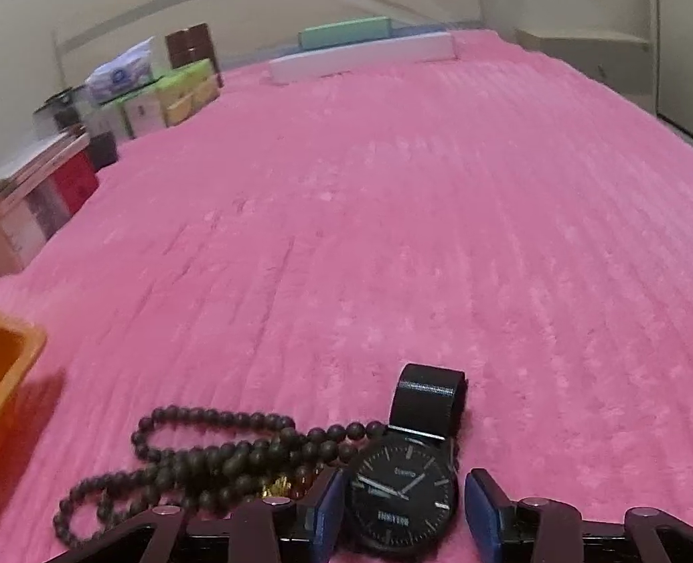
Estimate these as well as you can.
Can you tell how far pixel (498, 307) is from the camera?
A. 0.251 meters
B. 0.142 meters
A.
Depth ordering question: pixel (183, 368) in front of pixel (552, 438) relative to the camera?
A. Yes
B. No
B.
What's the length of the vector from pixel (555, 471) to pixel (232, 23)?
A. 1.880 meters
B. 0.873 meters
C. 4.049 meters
A.
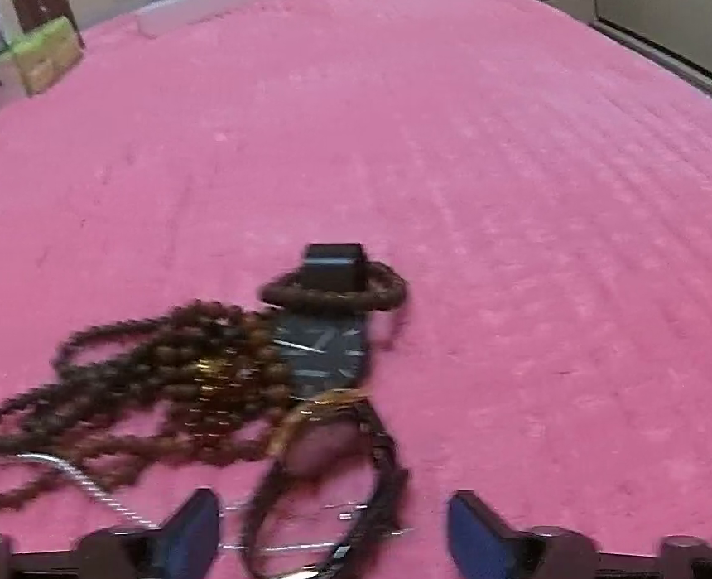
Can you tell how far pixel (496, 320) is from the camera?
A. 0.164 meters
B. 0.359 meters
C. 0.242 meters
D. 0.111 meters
C.
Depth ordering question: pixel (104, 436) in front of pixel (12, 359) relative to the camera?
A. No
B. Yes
B.
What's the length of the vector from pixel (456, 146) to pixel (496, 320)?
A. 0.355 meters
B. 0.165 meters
B.
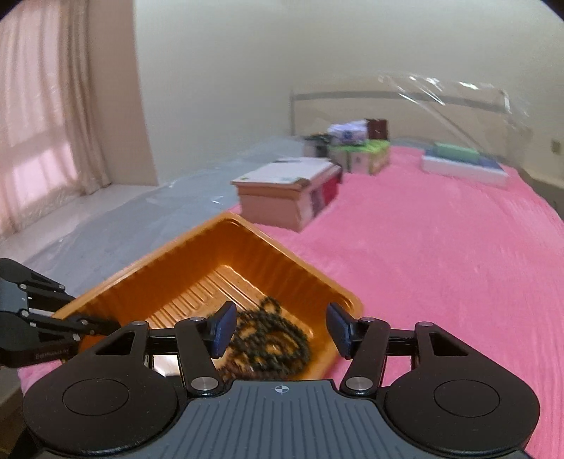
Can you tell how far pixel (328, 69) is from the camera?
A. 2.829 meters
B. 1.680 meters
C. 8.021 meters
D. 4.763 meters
B.
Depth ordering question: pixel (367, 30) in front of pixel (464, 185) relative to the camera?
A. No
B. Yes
A.
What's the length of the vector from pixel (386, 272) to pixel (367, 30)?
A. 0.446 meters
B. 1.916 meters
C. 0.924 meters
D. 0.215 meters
B.
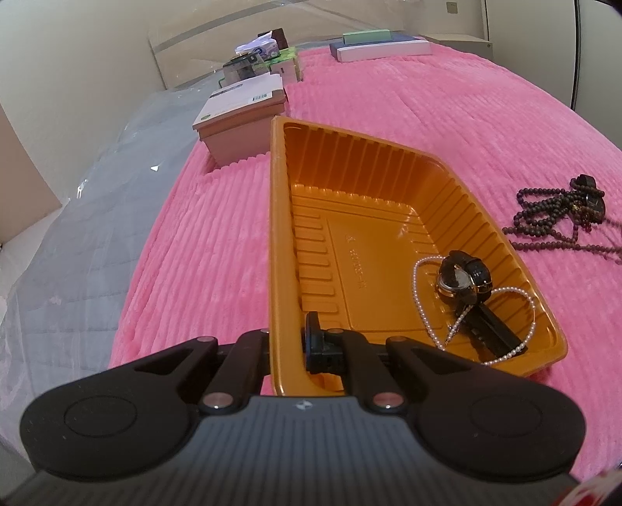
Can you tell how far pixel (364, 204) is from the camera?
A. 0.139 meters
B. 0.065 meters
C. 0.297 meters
C.
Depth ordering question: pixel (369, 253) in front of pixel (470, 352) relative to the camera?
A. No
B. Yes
A.
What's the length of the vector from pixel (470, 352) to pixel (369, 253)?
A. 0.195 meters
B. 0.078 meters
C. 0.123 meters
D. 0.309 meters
C.
